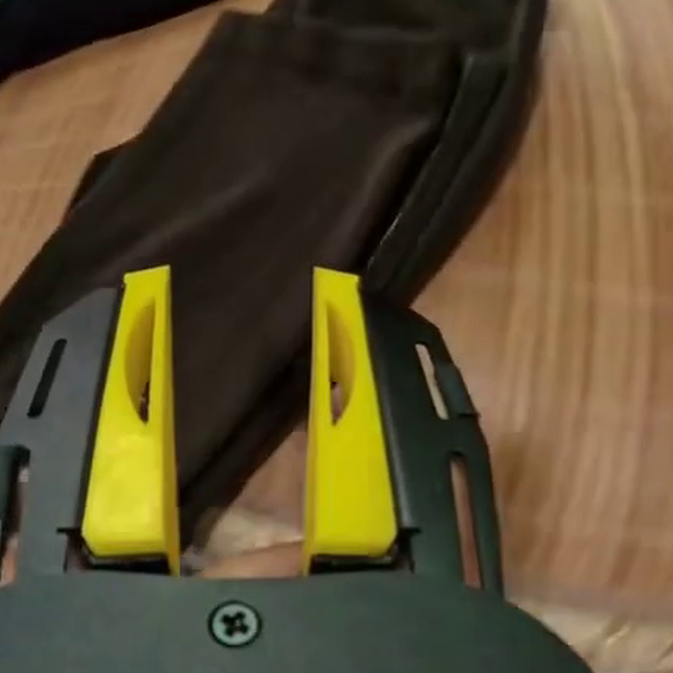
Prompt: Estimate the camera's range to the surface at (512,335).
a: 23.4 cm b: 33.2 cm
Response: a

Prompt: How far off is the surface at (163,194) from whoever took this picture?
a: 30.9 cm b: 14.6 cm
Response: a

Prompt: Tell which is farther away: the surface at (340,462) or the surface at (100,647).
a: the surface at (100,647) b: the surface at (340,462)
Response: b

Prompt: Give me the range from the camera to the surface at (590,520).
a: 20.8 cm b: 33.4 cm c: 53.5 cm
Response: a

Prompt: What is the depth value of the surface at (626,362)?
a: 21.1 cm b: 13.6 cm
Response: a

